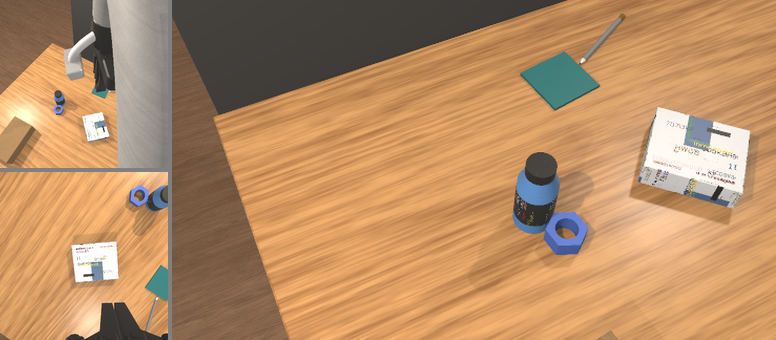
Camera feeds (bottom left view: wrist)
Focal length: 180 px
Question: The tile near [163, 283] vs the bottle near [162, 198], closer to tool tip?
[1] the tile
[2] the bottle
Answer: 2

Question: Estimate the left/right move needed to align the gripper with the box near [95, 261]. Report lengths in centimeters.
Answer: left: 1.5 centimeters

Question: relative position of the nut near [143, 194] wrt fingertips in gripper coords
[1] left: 9.6 centimeters; up: 15.7 centimeters; forward: 31.1 centimeters
[2] right: 9.6 centimeters; down: 15.7 centimeters; forward: 31.1 centimeters
[3] left: 9.6 centimeters; down: 15.7 centimeters; forward: 31.1 centimeters
[4] right: 9.6 centimeters; up: 15.7 centimeters; forward: 31.1 centimeters
Answer: 4

Question: Check whether the pen near [152, 314] sits less than 28 centimeters away from the jaw tips.
[1] No
[2] Yes
Answer: 1

Question: Depth estimate for the box near [95, 261], please.
[1] 20.6 centimeters
[2] 83.1 centimeters
[3] 41.3 centimeters
[4] 10.2 centimeters
Answer: 3

Question: Find the gripper-frame vertical offset from the pointing axis to the box near [95, 261]. Report lengths in centimeters.
Answer: up: 0.5 centimeters

